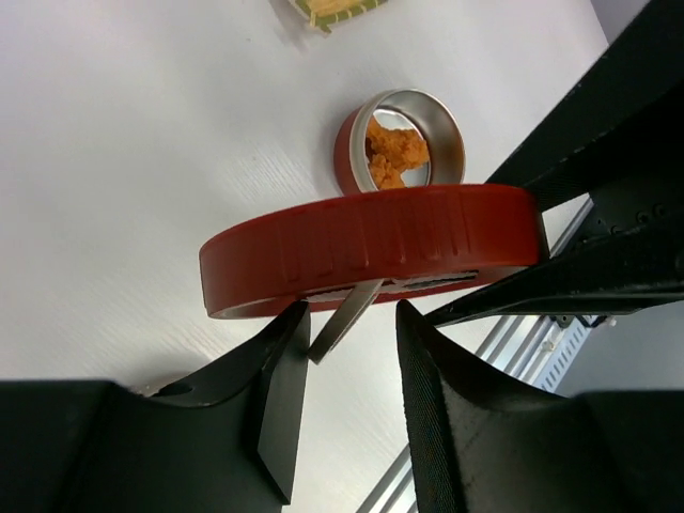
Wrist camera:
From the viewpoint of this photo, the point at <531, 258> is 4.3 inches away.
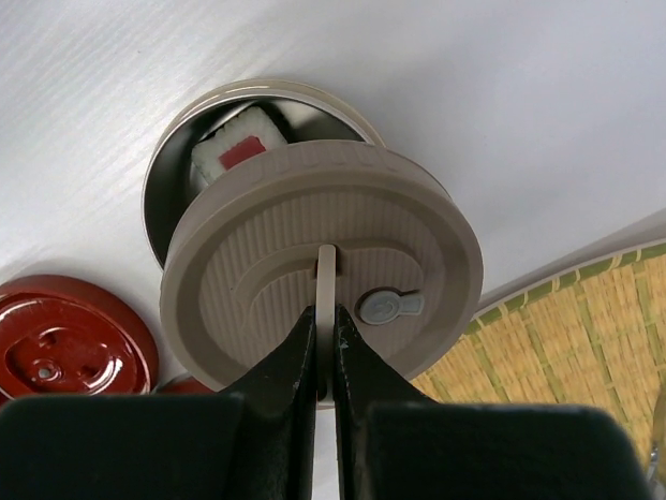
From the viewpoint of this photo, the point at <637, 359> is 10.9 inches away.
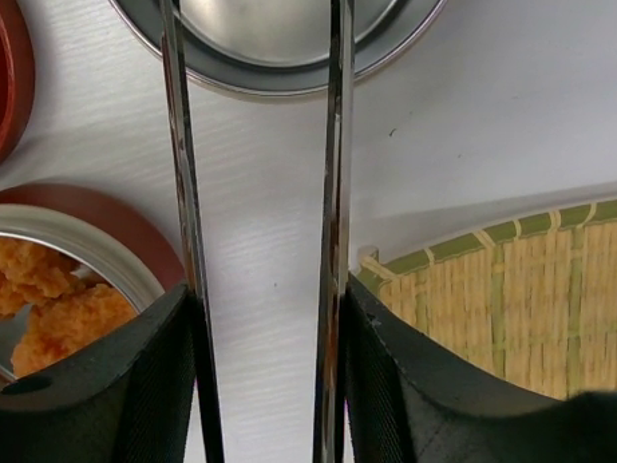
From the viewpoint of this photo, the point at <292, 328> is 9.7 inches away.
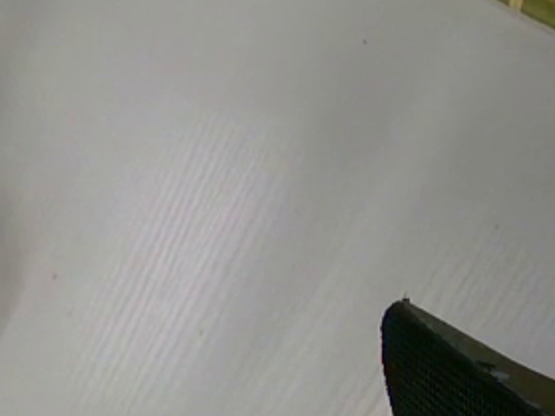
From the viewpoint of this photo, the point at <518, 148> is 11.6 inches away.
